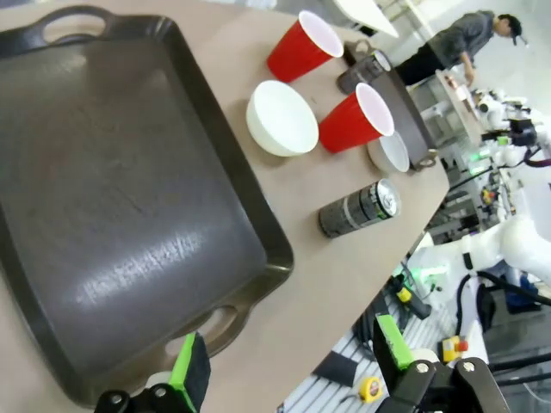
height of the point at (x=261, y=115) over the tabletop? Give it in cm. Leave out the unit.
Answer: 4.9
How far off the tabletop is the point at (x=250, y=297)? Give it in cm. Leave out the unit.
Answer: 1.9
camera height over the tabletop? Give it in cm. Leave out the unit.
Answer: 29.3
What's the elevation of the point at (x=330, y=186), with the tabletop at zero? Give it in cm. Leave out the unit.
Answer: 0.0
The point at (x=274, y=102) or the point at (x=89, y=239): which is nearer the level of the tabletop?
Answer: point at (x=89, y=239)
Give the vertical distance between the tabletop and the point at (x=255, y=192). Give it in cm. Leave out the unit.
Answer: 2.3
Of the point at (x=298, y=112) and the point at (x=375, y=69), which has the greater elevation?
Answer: point at (x=375, y=69)
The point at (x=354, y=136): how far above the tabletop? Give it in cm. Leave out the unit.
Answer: 6.4
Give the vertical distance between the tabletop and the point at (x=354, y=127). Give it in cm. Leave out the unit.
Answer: 7.6
